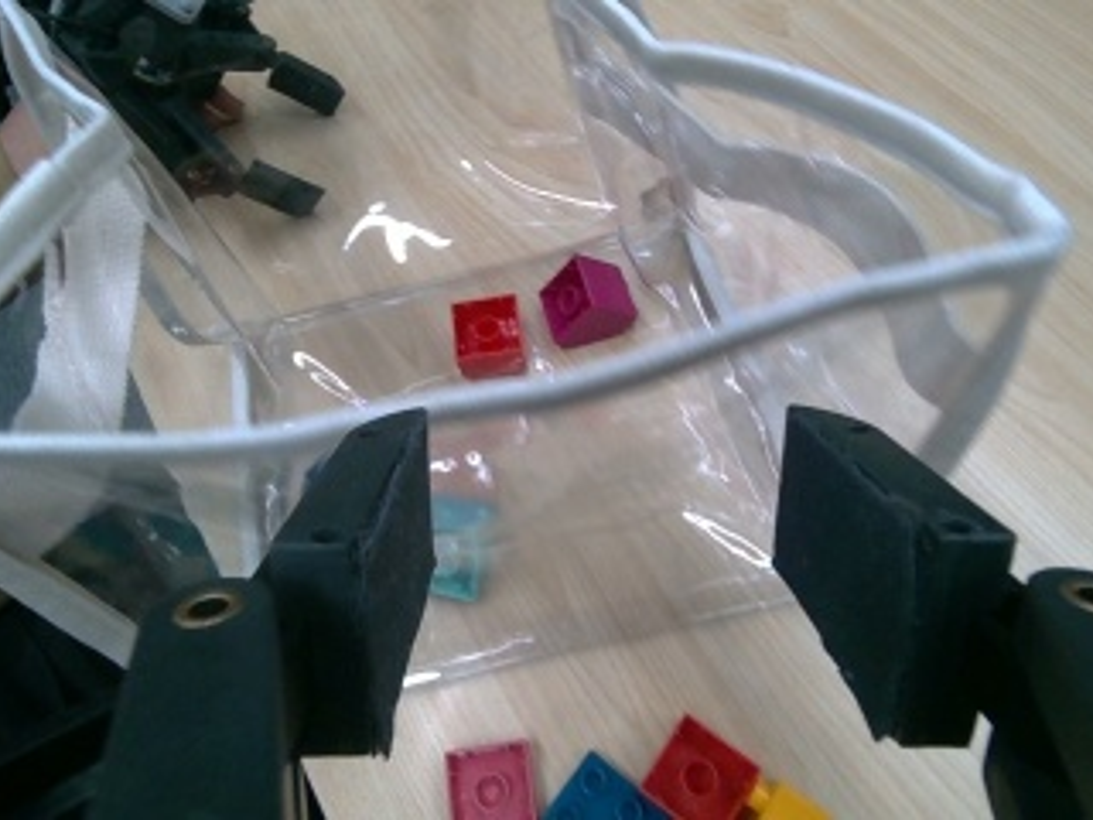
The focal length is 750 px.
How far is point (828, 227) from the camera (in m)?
0.203
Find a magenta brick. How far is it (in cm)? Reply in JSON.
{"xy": [589, 302], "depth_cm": 34.1}
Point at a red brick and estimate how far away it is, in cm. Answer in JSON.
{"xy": [490, 336], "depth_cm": 34.7}
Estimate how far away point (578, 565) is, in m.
0.316
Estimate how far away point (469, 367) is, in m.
0.349
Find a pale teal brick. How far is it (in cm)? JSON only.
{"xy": [459, 548], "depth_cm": 32.3}
